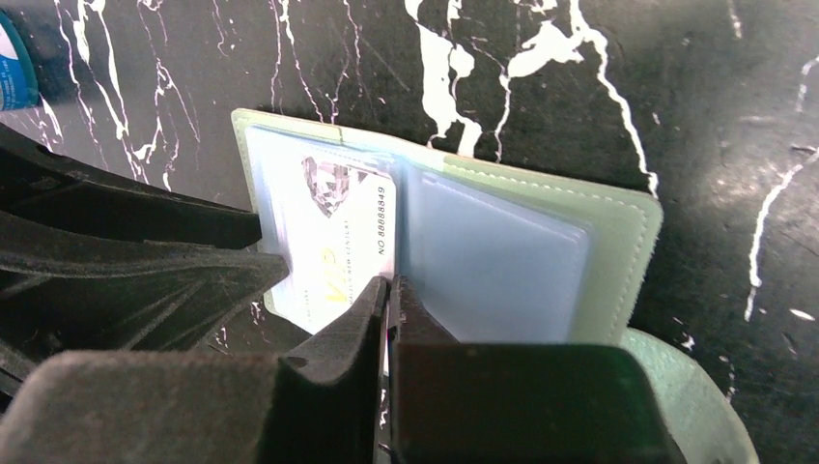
Input: Does the end effector need a leftward or rightward shift to align with the blue-and-white container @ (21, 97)?
Output: left
Input: How far do I need to slide sideways to line up with the white VIP card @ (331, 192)?
Output: left by 2.1 centimetres
Input: If the gripper moves 4.8 centimetres in the direction it points, is it still short of the white VIP card, or not? True or false?
Output: false
Input: Estimate how much forward motion is left before the fingertips draw level with the blue-and-white container.
Output: approx. 16.5 centimetres
